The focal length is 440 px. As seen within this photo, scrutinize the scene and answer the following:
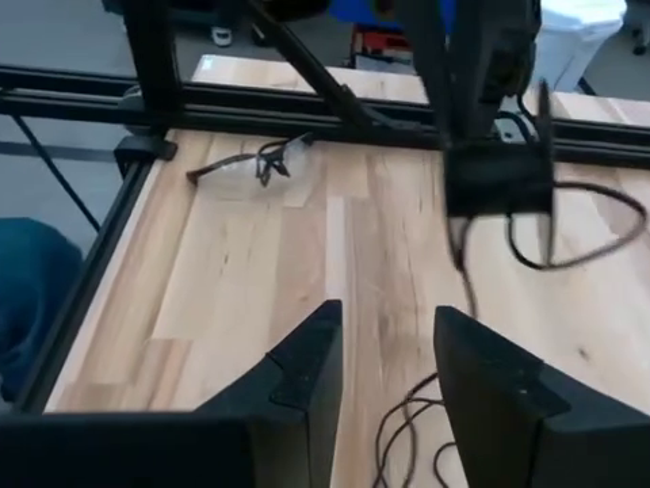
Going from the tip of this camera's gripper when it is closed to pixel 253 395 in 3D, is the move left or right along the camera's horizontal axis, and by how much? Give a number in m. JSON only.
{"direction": "left", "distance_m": 0.027}

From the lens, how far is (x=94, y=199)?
1454mm

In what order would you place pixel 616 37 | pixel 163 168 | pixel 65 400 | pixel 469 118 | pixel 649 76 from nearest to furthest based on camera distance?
pixel 469 118
pixel 65 400
pixel 163 168
pixel 649 76
pixel 616 37

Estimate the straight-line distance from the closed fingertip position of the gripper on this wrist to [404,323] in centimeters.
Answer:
26.0

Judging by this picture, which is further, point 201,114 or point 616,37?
point 616,37

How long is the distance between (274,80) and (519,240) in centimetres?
38.0

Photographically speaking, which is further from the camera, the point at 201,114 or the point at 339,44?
the point at 339,44

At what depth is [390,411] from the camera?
1.010 feet

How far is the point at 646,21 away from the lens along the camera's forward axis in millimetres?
2824

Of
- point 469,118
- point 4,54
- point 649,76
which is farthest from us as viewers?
point 649,76

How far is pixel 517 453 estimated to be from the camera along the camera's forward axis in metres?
0.063

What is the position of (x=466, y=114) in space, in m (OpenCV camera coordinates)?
(0.053, -0.048, 0.160)

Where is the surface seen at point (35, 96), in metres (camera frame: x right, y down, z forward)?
(-0.324, -0.165, 0.509)

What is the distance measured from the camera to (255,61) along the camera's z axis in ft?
2.068

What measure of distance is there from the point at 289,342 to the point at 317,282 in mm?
300

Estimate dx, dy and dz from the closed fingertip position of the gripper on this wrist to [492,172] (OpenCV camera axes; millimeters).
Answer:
(43, -44, 45)

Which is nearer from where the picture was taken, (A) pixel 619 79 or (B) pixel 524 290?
(B) pixel 524 290

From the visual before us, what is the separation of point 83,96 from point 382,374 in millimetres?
464

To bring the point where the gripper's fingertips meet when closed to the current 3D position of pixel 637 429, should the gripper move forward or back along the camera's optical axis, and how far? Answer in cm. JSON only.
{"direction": "back", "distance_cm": 6.7}

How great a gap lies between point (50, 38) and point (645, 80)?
3202 mm

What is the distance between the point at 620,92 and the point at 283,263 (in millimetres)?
2731

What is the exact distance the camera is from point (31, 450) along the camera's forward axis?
3.6 cm

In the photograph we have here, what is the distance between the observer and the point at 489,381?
7.2 centimetres

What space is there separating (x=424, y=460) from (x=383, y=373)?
2.59 inches

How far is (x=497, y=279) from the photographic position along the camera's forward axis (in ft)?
1.307

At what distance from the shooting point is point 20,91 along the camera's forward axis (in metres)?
0.516

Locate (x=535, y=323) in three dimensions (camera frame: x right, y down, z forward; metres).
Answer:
(0.183, 0.069, 0.369)
